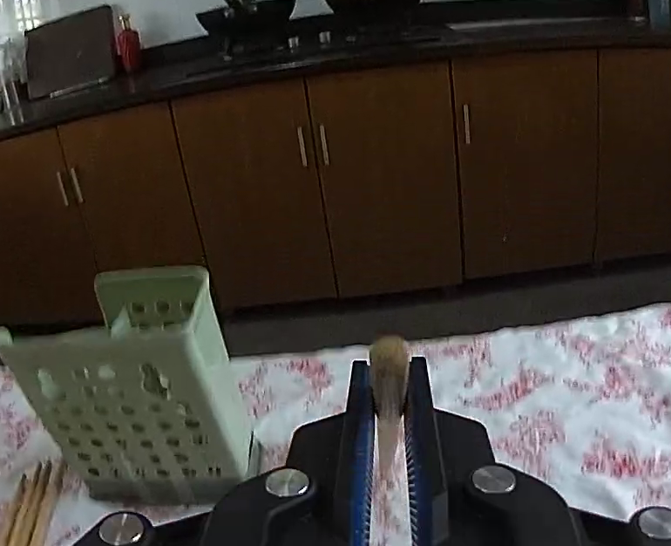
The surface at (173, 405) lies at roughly 28 centimetres from the camera.
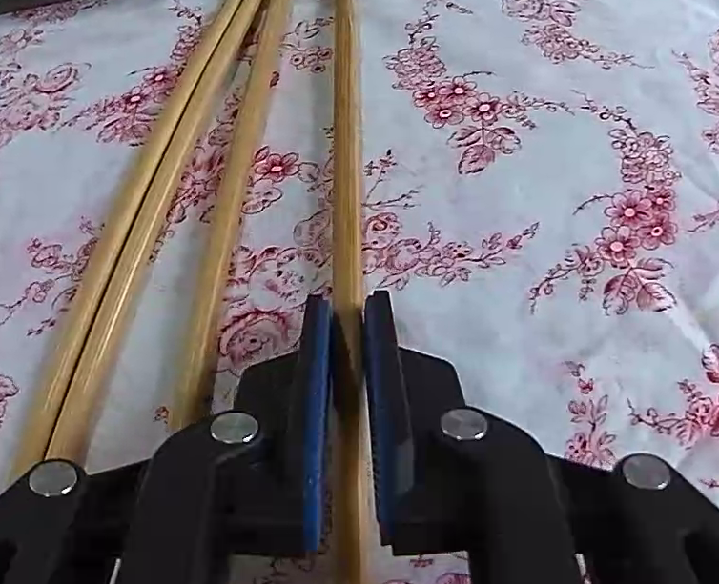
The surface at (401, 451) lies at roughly 8 centimetres from the camera.
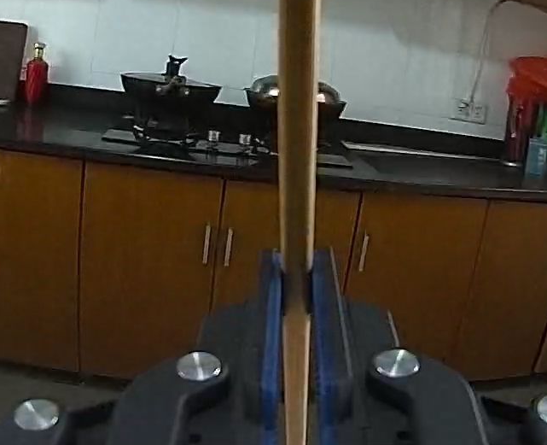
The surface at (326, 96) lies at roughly 151 centimetres from the camera.
